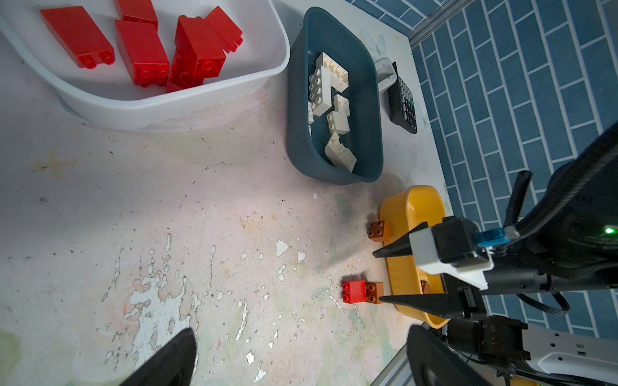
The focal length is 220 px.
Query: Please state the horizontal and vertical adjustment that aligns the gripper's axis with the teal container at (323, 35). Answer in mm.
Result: 42 right; 170 up
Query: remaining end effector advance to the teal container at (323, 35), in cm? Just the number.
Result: 39.0
